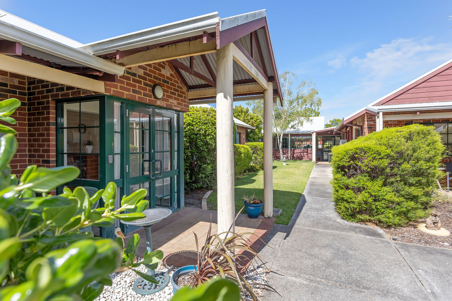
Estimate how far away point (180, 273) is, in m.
2.500
